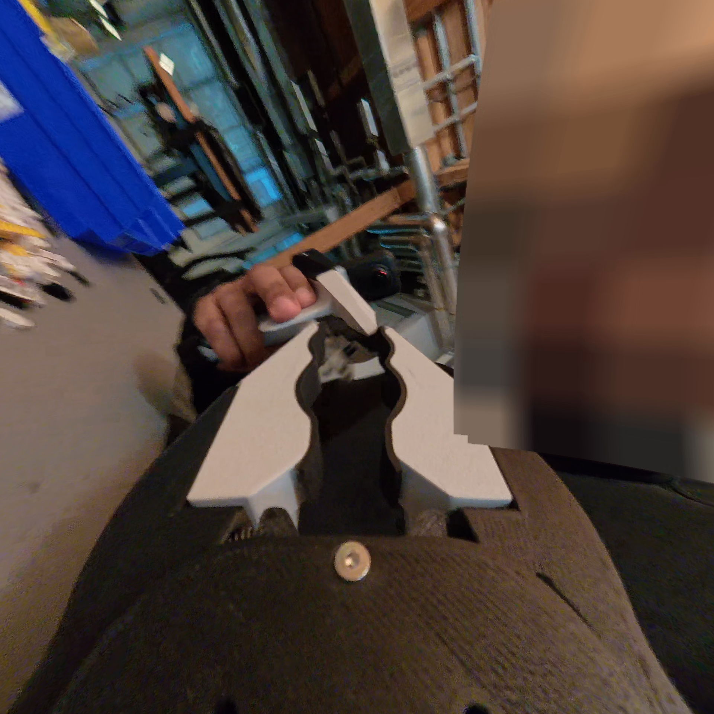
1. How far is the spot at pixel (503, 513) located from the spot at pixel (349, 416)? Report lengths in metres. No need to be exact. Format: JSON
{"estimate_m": 0.29}
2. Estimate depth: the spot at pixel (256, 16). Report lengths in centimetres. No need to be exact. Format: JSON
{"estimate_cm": 358}
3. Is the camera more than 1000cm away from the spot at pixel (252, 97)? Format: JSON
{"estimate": false}
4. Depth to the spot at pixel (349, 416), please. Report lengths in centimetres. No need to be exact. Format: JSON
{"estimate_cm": 35}
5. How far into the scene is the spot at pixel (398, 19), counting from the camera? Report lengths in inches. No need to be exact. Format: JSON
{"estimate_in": 83}
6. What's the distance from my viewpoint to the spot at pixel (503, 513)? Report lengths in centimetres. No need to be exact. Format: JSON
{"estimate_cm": 6}
